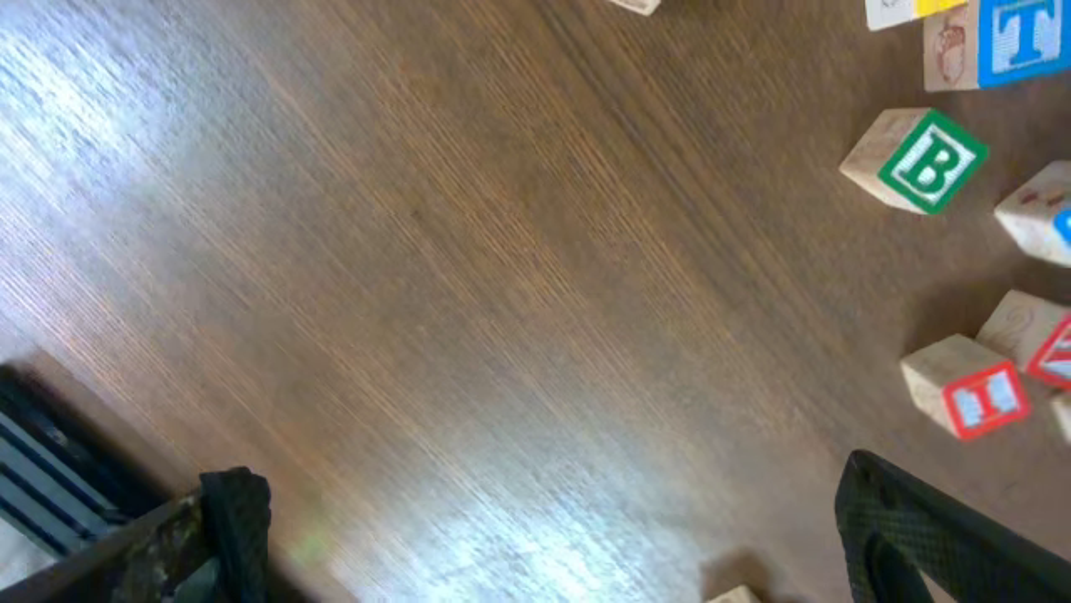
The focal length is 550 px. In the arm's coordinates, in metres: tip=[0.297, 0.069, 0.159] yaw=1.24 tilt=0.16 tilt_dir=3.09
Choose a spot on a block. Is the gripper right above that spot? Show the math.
Block: pixel (916, 158)
Where the gripper would land: (551, 267)
Offset right in the picture ≈ 0.140 m
Offset up in the picture ≈ 0.053 m
Picture right, in the arm's axes = (cos(yaw), sin(yaw)) = (cos(1.24), sin(1.24)) = (0.325, 0.946)
Picture up, in the arm's axes = (-sin(yaw), cos(yaw)) = (-0.946, 0.325)
Move = offset right × picture right + offset up × picture up = 0.140 × (0.325, 0.946) + 0.053 × (-0.946, 0.325) = (-0.005, 0.150) m
Goal = tip + move = (0.297, 0.069) + (-0.005, 0.150) = (0.292, 0.219) m
Distance to move = √((-0.005)² + 0.150²) = 0.150 m
Lined up (within 0.02 m)? 0.150 ≥ 0.02, so no
